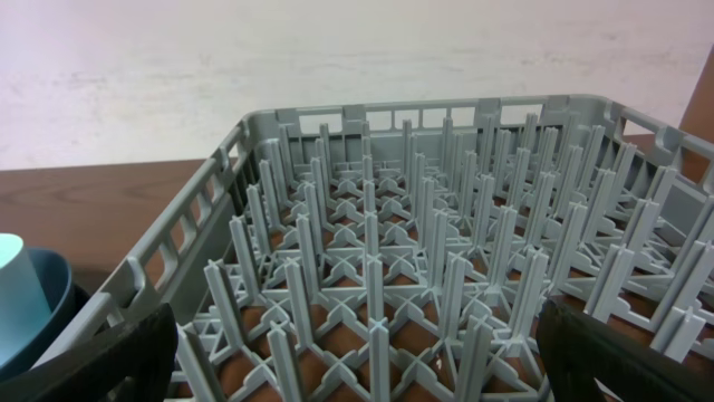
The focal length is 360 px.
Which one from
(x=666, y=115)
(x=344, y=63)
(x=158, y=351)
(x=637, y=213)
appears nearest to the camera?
(x=158, y=351)

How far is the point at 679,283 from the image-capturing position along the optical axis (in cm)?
28.2

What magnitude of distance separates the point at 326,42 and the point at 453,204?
308mm

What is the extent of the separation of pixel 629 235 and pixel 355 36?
0.425 m

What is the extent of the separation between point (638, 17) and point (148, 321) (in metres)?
0.711

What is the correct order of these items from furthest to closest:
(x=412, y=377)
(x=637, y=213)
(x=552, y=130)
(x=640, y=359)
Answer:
1. (x=552, y=130)
2. (x=637, y=213)
3. (x=412, y=377)
4. (x=640, y=359)

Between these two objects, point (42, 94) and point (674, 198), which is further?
point (42, 94)

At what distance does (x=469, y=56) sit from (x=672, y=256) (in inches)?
14.55

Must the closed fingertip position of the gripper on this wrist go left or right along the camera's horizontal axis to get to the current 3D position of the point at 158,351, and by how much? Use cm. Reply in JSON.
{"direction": "left", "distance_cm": 4.8}

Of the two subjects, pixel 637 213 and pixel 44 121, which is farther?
pixel 44 121

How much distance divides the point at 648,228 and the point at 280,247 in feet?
1.150

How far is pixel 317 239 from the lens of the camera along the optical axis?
366 mm

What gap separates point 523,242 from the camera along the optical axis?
1.159 ft

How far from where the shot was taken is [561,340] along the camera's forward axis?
82mm

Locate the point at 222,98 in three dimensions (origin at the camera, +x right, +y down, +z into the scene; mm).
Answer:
(-209, -160, 575)

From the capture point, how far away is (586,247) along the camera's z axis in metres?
0.341

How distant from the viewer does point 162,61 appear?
21.52 inches

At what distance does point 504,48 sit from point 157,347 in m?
0.598

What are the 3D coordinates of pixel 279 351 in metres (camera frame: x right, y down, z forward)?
(-0.039, 0.079, 0.188)

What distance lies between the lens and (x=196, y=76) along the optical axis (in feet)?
1.828

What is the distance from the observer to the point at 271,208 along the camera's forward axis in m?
0.405

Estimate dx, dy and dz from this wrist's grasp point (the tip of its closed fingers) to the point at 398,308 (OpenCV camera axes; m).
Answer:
(0.037, 0.054, 0.200)

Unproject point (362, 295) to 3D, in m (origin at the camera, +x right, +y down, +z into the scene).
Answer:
(0.007, 0.082, 0.308)

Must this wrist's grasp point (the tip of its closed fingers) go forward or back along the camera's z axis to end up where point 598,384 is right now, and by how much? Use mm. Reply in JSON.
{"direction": "back", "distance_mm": 21}

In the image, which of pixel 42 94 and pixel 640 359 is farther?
pixel 42 94

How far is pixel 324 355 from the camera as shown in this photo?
0.848ft

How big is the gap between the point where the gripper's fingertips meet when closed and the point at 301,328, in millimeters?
181
